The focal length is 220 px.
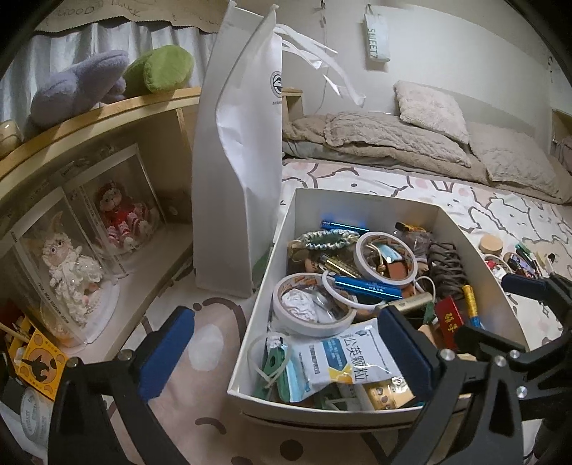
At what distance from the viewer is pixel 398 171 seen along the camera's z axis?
759mm

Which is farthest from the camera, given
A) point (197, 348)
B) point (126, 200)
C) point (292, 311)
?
point (126, 200)

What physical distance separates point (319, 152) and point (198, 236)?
0.71 metres

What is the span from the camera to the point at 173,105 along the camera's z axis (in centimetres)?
28.9

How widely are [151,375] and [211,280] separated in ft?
0.83

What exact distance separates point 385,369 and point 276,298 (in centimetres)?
12.3

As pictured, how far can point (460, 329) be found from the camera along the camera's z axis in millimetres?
100

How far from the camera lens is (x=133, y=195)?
14.67 inches

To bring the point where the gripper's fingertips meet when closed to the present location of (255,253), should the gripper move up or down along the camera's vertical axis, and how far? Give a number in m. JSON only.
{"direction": "up", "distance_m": 0.024}

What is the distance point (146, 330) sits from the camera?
0.25 m

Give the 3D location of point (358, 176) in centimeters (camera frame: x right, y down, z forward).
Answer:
(24.8, -22.7, 67.5)

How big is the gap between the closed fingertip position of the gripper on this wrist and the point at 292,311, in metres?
0.09

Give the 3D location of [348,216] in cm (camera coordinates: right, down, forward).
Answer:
(10.8, -4.8, 35.8)

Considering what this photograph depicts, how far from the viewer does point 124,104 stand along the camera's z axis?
19.8 centimetres

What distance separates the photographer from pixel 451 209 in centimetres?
50.1

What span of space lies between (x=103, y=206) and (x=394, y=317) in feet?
1.60

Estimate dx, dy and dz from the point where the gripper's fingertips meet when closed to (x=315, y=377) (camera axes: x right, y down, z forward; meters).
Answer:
(0.025, 0.067, 0.016)

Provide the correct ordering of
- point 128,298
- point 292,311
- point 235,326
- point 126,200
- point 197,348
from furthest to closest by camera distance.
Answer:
1. point 126,200
2. point 128,298
3. point 235,326
4. point 197,348
5. point 292,311

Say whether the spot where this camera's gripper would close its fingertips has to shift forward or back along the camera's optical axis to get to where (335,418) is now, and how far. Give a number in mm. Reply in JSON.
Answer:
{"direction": "back", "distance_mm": 27}

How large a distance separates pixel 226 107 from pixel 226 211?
0.374 feet

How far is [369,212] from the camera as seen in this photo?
34.8 cm

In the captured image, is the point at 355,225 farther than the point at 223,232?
Yes

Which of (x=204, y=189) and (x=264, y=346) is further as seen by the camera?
(x=204, y=189)

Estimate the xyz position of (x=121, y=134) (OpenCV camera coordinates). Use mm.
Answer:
(-288, -196, 271)

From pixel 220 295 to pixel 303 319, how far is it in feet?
0.51

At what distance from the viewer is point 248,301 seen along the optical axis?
1.004 feet
